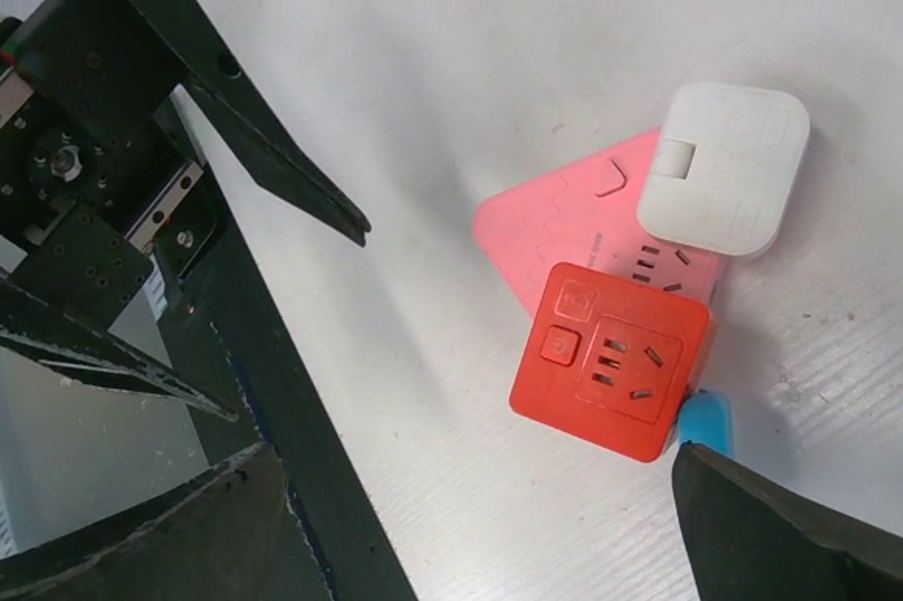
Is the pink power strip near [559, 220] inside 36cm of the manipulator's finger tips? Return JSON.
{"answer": true}

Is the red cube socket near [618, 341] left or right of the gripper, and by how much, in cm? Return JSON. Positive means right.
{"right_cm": 4.8}

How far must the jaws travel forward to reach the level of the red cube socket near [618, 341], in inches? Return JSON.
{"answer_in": 3.1}

